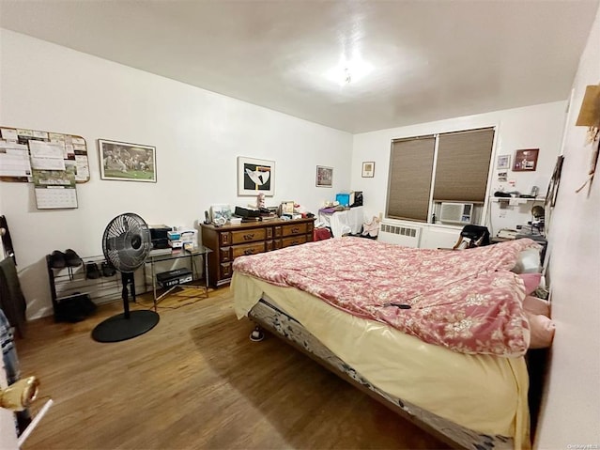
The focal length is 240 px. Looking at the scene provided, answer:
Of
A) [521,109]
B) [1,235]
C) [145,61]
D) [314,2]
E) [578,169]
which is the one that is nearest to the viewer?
[578,169]

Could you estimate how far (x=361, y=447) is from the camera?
1.21 metres

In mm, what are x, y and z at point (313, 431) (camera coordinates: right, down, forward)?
(72, 1126, 1298)

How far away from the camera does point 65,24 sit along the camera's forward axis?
1.90 metres

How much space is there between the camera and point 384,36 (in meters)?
1.86

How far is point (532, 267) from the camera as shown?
1641 millimetres

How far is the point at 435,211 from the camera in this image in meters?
4.25

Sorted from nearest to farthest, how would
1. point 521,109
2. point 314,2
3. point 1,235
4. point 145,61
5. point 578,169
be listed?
point 578,169 → point 314,2 → point 1,235 → point 145,61 → point 521,109

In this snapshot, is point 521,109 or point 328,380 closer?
point 328,380

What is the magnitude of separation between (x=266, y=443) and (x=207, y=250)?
82.7 inches

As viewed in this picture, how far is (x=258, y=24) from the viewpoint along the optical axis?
181cm

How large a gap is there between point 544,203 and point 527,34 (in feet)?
7.79

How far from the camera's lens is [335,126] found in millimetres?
4658

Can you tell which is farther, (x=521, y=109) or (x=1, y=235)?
(x=521, y=109)

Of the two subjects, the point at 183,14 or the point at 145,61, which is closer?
the point at 183,14

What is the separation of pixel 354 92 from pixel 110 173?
9.70 feet

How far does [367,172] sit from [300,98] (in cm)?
241

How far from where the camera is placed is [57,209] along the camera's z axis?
2.32m

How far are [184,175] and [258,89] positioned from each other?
144 centimetres

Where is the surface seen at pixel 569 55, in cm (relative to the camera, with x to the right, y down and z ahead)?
(228, -143, 200)

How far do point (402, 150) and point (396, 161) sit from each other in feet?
0.68

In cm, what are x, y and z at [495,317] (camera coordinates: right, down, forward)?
(80, 38, 98)

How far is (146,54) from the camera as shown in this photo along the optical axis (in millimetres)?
2302
